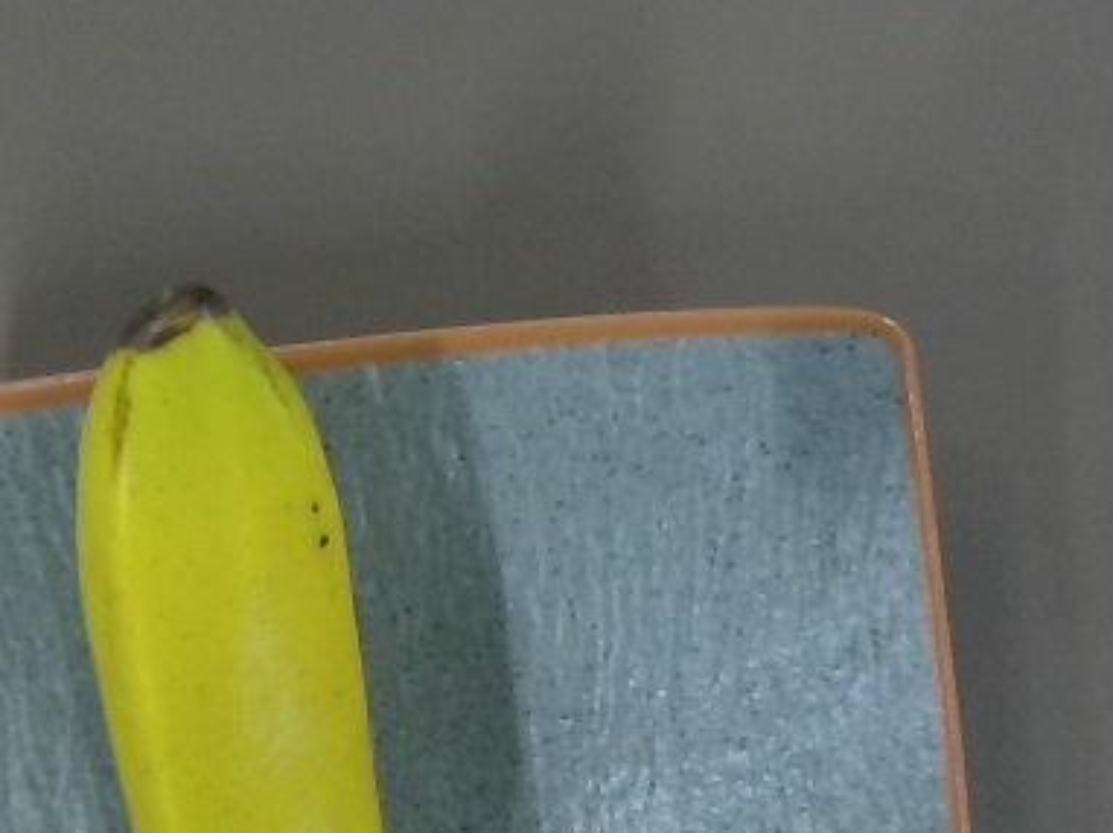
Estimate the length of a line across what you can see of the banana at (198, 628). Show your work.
Real size ≈ 3.6 cm
Edges: (91, 644), (351, 606)
Size in pixels = √((351 − 91)² + (644 − 606)²) = 263 px
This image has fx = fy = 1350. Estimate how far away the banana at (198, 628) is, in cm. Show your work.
Depth = focal length × real size ÷ size in pixels = 1350 × 3.6 ÷ 263 = 18.5 cm
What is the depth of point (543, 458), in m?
0.225
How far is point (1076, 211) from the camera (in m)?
0.303
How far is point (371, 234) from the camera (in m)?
0.272
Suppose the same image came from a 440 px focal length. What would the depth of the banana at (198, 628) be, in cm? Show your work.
Depth = focal length × real size ÷ size in pixels = 440 × 3.6 ÷ 263 = 6.0 cm
